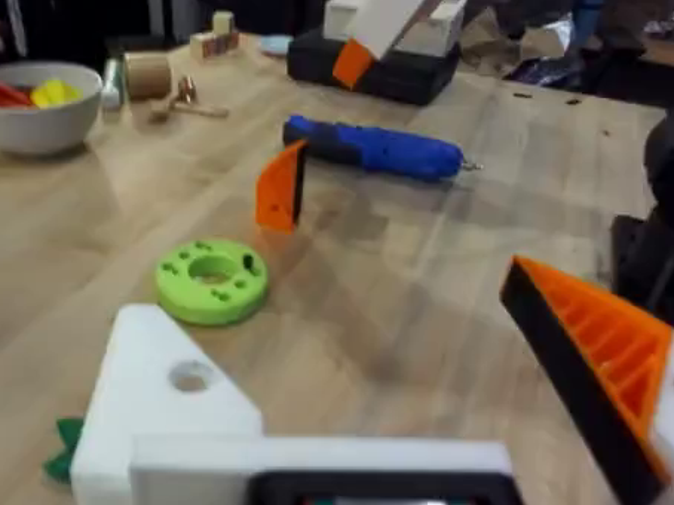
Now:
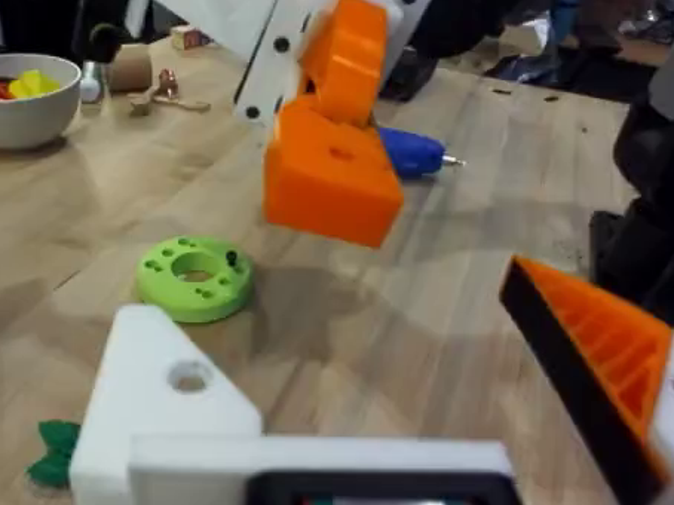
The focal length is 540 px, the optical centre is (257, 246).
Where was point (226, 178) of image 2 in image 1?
[243, 183]
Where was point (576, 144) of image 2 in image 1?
[598, 148]
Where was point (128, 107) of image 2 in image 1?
[147, 114]
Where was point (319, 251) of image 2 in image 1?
[335, 256]
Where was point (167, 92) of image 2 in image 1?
[185, 99]
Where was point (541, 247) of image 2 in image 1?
[561, 252]
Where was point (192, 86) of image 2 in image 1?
[210, 94]
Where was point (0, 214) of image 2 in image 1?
[22, 218]
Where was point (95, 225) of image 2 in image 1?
[114, 228]
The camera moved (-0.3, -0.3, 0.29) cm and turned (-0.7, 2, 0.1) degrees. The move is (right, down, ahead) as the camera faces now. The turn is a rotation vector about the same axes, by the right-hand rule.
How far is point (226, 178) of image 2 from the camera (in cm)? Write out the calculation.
Match in image 1: (243, 183)
Lens distortion: small
With the camera's turn undone = (243, 183) rotated by (0.7, -2, -0.1) degrees = (224, 176)
Shift in x = 224 - 226 = -2 px, too small to triangulate
Depth ≈ 57.3 cm
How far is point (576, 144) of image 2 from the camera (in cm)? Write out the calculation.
Match in image 1: (598, 148)
Lens distortion: small
With the camera's turn undone = (598, 148) rotated by (0.7, -2, -0.1) degrees = (573, 143)
Shift in x = 573 - 576 = -3 px, too small to triangulate
Depth ≈ 68.7 cm
